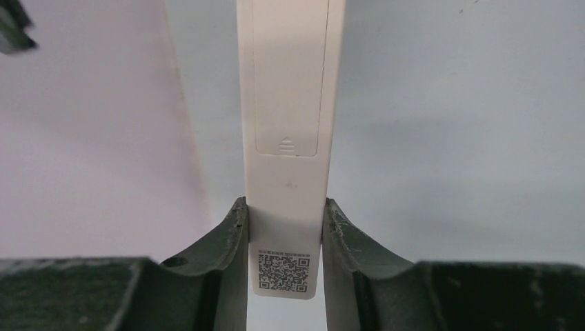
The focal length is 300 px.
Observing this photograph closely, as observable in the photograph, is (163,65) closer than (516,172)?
No

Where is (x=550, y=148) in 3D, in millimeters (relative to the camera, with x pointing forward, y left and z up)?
(220, -192, 13)

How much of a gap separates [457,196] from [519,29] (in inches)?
5.63

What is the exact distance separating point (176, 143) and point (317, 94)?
1.936 ft

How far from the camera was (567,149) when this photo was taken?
0.702 ft

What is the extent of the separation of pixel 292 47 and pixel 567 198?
0.247m

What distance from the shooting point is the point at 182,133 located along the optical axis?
25.35 inches

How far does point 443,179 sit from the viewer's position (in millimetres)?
282

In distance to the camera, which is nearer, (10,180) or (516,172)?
(516,172)

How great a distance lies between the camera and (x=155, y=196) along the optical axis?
0.609 metres

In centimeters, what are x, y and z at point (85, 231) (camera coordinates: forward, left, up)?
(52.9, 37.7, -11.8)

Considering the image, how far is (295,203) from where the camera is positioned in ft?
0.427

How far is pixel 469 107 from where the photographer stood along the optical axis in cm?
25.2

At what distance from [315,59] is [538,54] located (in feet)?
0.680

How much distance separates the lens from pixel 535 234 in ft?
0.786

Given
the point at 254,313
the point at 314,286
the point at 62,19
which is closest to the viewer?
the point at 254,313

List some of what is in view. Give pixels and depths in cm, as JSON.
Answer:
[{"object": "remote control", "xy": [290, 103], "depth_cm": 11.0}]

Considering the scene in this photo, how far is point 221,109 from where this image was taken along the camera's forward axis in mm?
526
